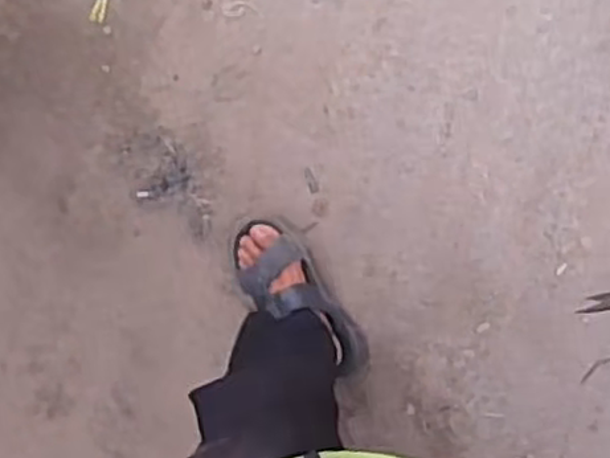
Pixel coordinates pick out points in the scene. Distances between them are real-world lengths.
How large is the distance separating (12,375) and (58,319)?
111mm

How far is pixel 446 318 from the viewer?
1.463 meters

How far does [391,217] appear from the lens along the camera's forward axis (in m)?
1.464

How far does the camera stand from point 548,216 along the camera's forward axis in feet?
4.786

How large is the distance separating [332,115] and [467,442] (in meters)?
0.579

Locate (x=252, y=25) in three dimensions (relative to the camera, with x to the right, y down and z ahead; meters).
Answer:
(-0.078, -0.319, 1.466)

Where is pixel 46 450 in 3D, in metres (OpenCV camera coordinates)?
(-0.406, 0.356, 1.481)

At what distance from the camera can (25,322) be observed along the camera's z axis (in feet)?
4.866

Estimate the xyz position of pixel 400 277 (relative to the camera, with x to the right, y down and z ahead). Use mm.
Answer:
(158, 80, 1463)

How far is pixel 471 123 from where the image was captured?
146.5 cm

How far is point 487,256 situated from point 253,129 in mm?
433

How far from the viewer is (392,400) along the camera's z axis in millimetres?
1436

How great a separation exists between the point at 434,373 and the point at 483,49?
0.538 metres

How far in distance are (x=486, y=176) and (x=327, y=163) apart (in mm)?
261

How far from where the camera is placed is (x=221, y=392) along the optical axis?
1051 millimetres

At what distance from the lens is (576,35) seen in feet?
4.777

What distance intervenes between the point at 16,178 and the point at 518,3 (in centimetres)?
84.5

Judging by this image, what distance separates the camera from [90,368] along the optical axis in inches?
58.49
